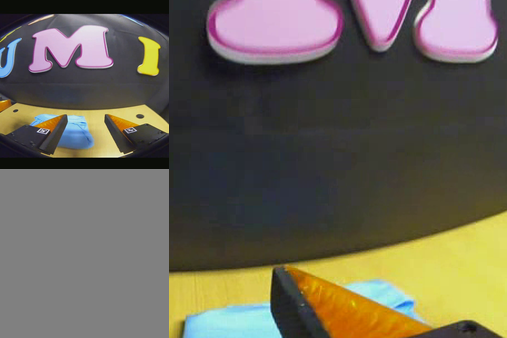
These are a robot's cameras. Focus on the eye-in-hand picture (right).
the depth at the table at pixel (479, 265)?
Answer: The estimated depth of the table at pixel (479, 265) from the camera is 49.7 cm.
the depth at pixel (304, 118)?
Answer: The estimated depth of pixel (304, 118) from the camera is 31.1 cm.
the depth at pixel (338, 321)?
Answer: The estimated depth of pixel (338, 321) from the camera is 11.1 cm.
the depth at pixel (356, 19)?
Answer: The estimated depth of pixel (356, 19) from the camera is 28.2 cm.
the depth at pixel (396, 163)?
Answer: The estimated depth of pixel (396, 163) from the camera is 40.3 cm.
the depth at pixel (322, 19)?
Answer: The estimated depth of pixel (322, 19) from the camera is 26.5 cm.
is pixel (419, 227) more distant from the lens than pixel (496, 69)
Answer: yes
